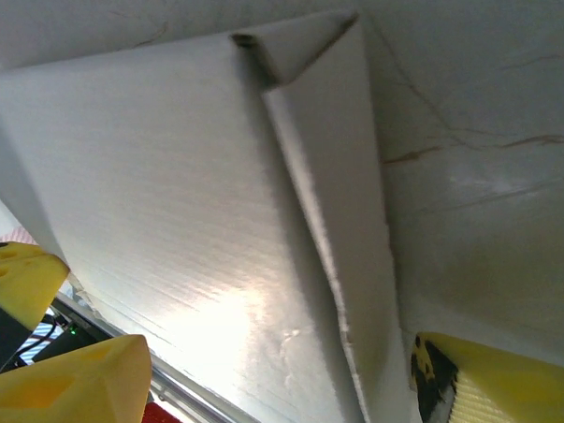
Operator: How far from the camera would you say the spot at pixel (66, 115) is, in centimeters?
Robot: Approx. 11.5 cm.
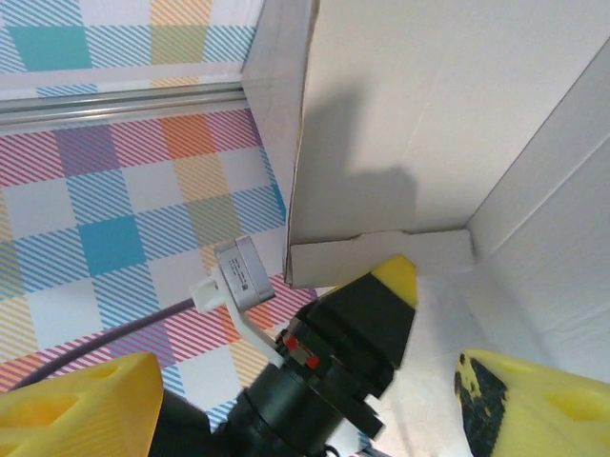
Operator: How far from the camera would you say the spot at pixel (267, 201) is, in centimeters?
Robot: Approx. 73.6 cm.
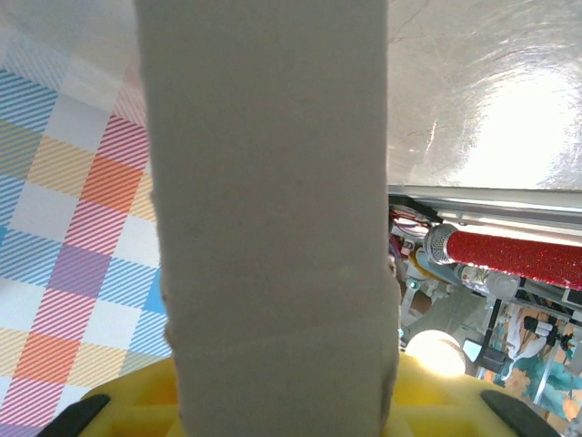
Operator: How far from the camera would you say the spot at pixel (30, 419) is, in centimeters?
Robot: Approx. 66.9 cm.
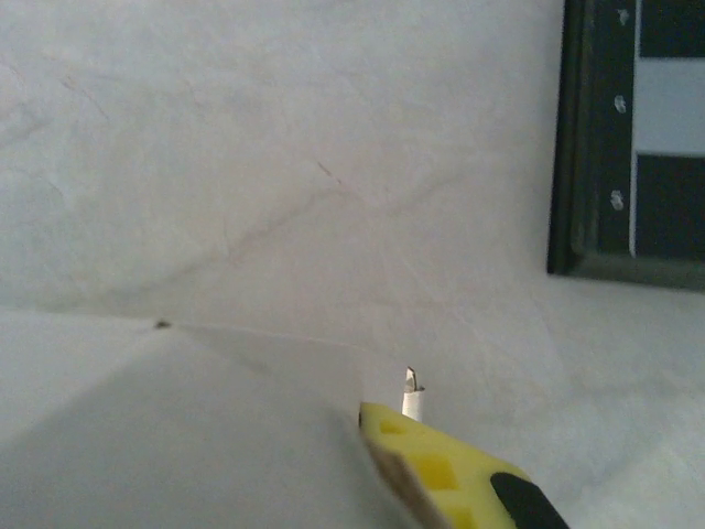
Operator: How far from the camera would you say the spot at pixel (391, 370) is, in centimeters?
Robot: Approx. 19.6 cm.
